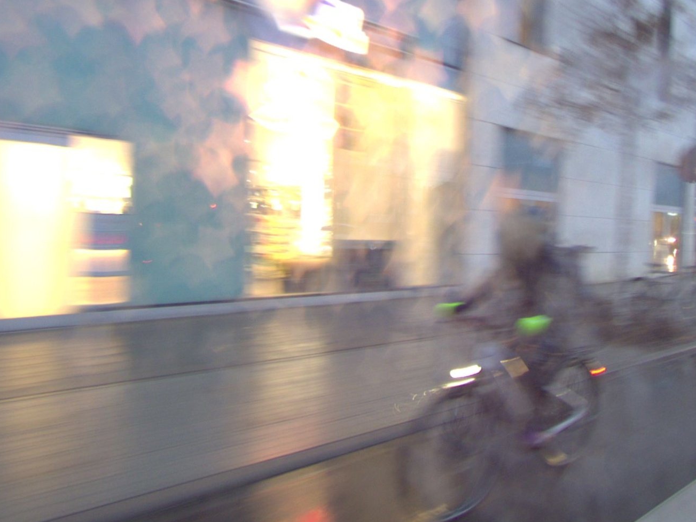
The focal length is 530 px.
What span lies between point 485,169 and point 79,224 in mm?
7584

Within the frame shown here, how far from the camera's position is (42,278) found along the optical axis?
22.7 feet

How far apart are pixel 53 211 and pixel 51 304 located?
112cm

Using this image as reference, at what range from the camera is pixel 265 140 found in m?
8.47

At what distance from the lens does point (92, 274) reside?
717 cm

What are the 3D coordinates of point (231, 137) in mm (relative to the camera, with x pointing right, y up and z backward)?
(-1747, 1807, -8141)

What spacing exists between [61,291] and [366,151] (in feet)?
29.9

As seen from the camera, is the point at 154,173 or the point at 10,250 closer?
the point at 10,250

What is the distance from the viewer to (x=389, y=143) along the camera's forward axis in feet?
43.5

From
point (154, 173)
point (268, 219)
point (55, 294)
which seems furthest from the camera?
point (268, 219)

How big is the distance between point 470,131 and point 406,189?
79.6 inches

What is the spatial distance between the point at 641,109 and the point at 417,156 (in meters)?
7.17

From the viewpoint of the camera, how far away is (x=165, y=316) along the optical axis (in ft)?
25.2

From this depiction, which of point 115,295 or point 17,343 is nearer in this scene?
point 17,343

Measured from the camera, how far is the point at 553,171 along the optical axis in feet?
41.2

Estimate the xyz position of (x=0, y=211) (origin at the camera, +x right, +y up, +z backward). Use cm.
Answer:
(-406, 57, -660)

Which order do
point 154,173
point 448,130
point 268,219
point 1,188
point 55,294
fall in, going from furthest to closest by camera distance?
1. point 448,130
2. point 268,219
3. point 154,173
4. point 55,294
5. point 1,188

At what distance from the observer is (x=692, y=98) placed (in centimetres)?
785

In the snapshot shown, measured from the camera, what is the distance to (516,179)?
11.8m

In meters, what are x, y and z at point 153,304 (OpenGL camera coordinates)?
(-2.67, -0.58, -7.65)

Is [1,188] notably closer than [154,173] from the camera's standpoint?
Yes

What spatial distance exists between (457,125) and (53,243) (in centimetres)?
774

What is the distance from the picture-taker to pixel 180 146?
772 cm
